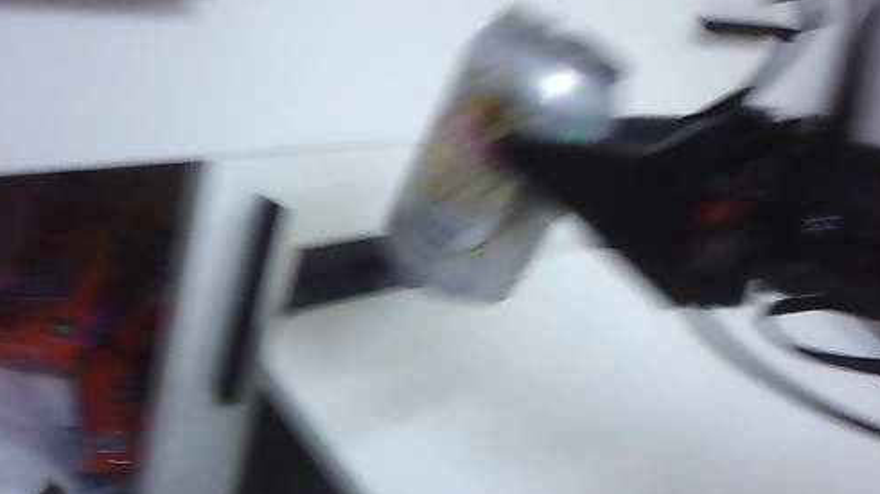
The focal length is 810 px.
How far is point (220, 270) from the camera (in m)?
0.490
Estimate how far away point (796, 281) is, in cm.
27.2
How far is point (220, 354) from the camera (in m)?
0.524
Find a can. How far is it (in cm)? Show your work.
Location: (467, 220)
Opposite edges: (444, 291), (562, 35)
Span in the image = √((562 − 444)² + (291 − 35)²) = 282 px
Real span ≈ 11.5 cm
Distance = focal length × real span / span in the image = 810 × 11.5 / 282 = 33.0 cm
